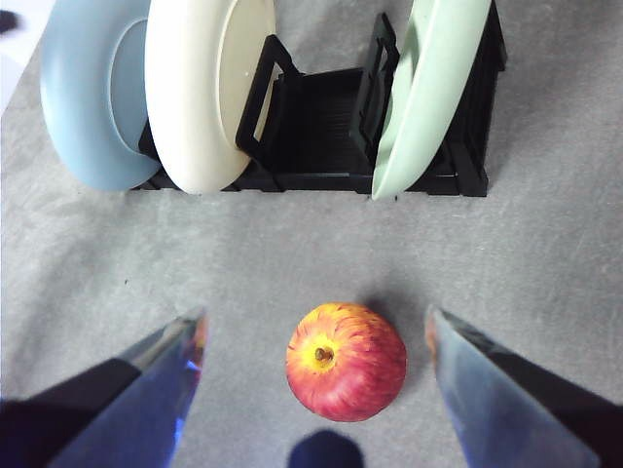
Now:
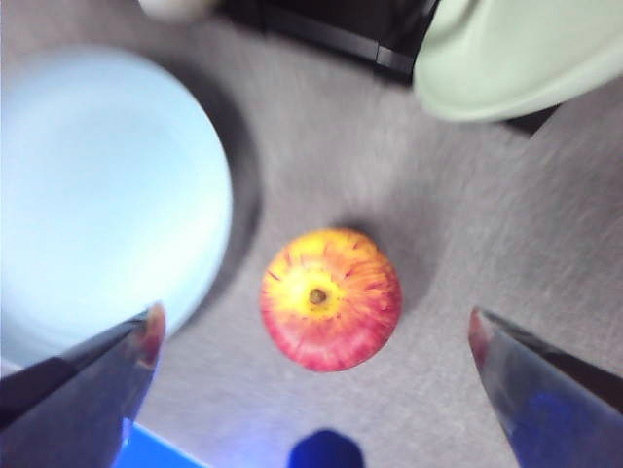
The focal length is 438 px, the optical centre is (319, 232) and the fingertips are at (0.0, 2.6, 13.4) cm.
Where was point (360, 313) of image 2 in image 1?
[349, 357]
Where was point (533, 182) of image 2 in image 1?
[498, 230]
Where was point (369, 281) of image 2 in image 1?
[352, 330]
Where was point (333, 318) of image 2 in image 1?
[333, 367]
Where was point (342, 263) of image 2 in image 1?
[331, 322]
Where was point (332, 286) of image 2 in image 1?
[329, 342]
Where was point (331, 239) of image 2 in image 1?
[324, 307]
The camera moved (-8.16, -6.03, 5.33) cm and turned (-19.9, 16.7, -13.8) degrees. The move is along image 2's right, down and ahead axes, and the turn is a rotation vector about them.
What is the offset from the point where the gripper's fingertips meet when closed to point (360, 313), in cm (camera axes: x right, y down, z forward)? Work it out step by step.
In image 1: (349, 357)
Lens distortion: small
Corrected for the turn = (349, 357) rotated by (19.9, -16.7, 13.8) degrees = (208, 191)
Shift in x = 208 - 360 = -152 px
Pixels from centre = 208 - 319 = -111 px
Depth = (focal length * move right - pixels from centre * move ahead) / shift = (438 * (-8.16) - (-111) * 5.33) / (-152) = (-3574.08 - (-591.63)) / (-152) = -2982.45 / (-152) = 19.6 cm
Right of the camera = (x - centre x) * depth / focal length = (360 - 319) * 19.6 / 438 = 1.8 cm
Down from the camera = (y - centre y) * depth / focal length = (313 - 232) * 19.6 / 438 = 3.6 cm
Offset = (right, down, depth) - fingertips = (1.8, 3.6, 19.6) - (0.0, 2.6, 13.4) = (1.8, 1.0, 6.2) cm
Would the fingertips close on that exact spot? no
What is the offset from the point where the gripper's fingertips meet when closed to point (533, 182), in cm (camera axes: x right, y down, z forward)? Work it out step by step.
In image 1: (498, 230)
Lens distortion: small
Corrected for the turn = (498, 230) rotated by (19.9, -16.7, 13.8) degrees = (380, 106)
Shift in x = 380 - 533 = -153 px
Pixels from centre = 380 - 319 = 61 px
Depth = (focal length * move right - pixels from centre * move ahead) / shift = (438 * (-8.16) - 61 * 5.33) / (-153) = (-3574.08 - 325.13) / (-153) = -3899.21 / (-153) = 25.5 cm
Right of the camera = (x - centre x) * depth / focal length = (533 - 319) * 25.5 / 438 = 12.5 cm
Down from the camera = (y - centre y) * depth / focal length = (182 - 232) * 25.5 / 438 = -2.9 cm
Offset = (right, down, depth) - fingertips = (12.5, -2.9, 25.5) - (0.0, 2.6, 13.4) = (12.5, -5.5, 12.1) cm
Would the fingertips close on that exact spot? no
